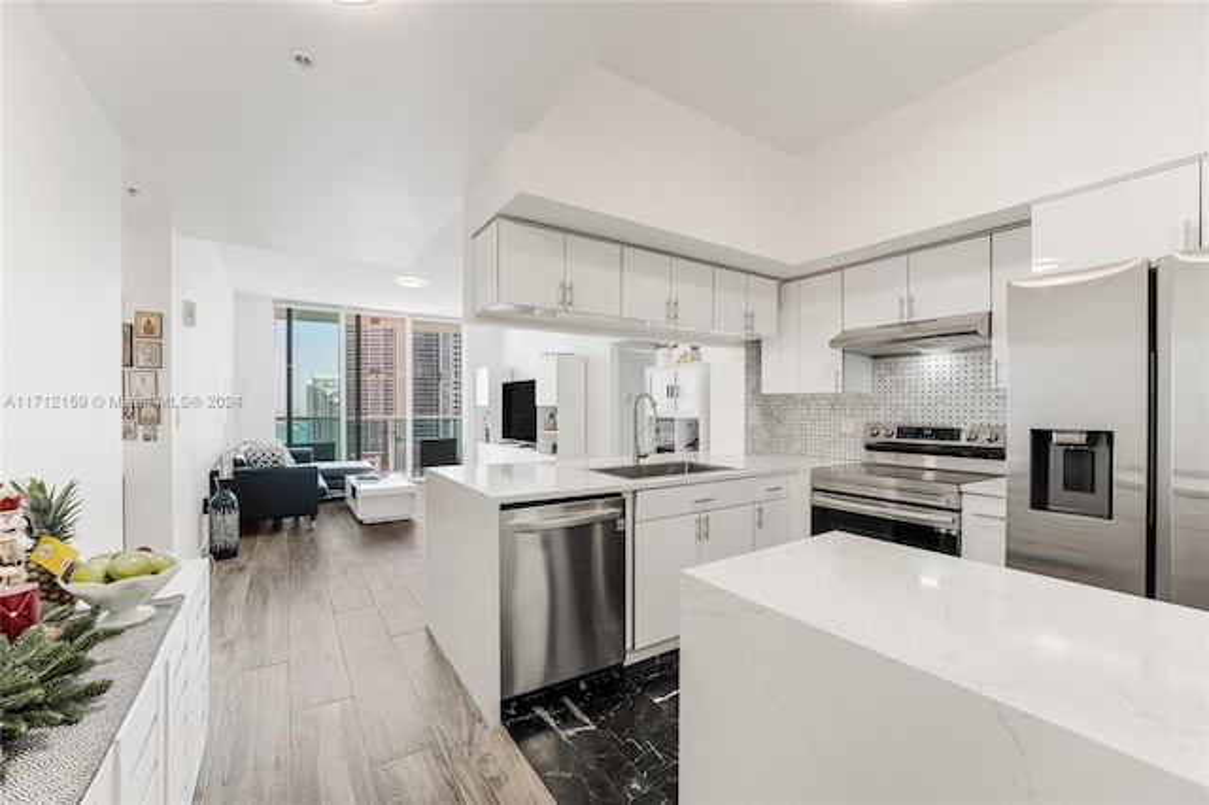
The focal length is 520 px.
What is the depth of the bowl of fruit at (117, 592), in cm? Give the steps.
Endpoints: (62, 587), (181, 563)
Physical size ≈ 29.3 cm
Apparent size = √((181 - 62)² + (587 - 563)²) = 121 px
Distance = focal length · physical size / apparent size = 520 · 29.3 / 121 = 125.9 cm
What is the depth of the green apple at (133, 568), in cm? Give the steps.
Endpoints: (106, 570), (153, 561)
Physical size ≈ 11.6 cm
Apparent size = √((153 - 106)² + (570 - 561)²) = 48 px
Distance = focal length · physical size / apparent size = 520 · 11.6 / 48 = 125.7 cm
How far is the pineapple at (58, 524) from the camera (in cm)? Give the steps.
Endpoints: (44, 480), (65, 606)
Physical size ≈ 33.0 cm
Apparent size = √((65 - 44)² + (606 - 480)²) = 128 px
Distance = focal length · physical size / apparent size = 520 · 33.0 / 128 = 134.1 cm
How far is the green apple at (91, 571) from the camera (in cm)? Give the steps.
Endpoints: (69, 573), (107, 573)
Physical size ≈ 8.9 cm
Apparent size = 107 - 69 = 38 px
Distance = focal length · physical size / apparent size = 520 · 8.9 / 38 = 121.8 cm
